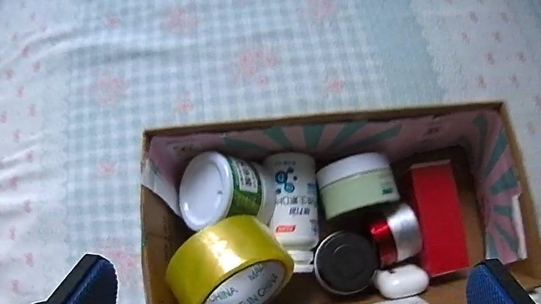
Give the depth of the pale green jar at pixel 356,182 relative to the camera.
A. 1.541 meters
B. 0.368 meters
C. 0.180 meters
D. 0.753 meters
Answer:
B
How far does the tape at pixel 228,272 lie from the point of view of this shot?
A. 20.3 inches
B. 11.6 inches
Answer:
B
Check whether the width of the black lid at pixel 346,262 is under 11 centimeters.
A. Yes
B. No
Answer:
A
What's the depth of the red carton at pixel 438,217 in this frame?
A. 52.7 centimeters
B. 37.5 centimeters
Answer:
B
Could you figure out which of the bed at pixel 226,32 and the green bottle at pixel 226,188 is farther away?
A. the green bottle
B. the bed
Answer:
B
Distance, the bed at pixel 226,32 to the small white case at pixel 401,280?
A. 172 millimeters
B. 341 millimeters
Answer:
B
